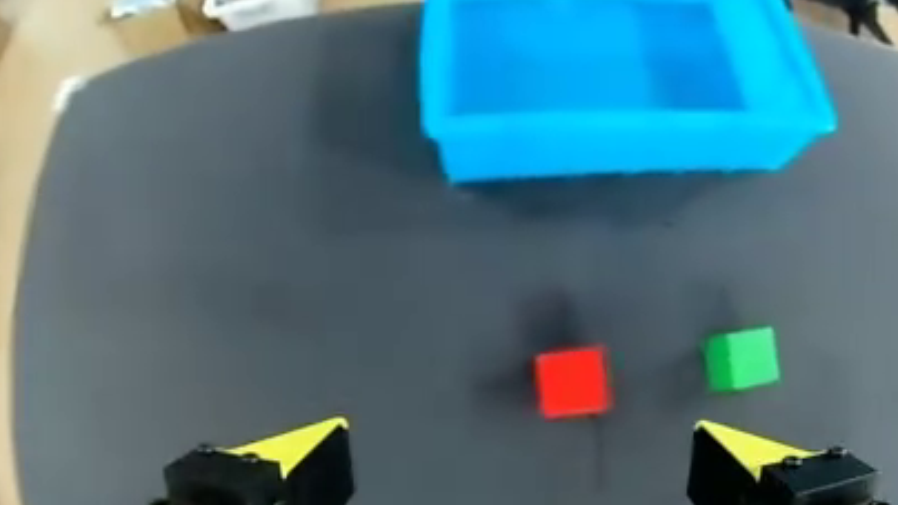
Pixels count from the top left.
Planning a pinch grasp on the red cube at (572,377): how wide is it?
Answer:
3.3 centimetres
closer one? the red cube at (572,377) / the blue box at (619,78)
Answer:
the red cube
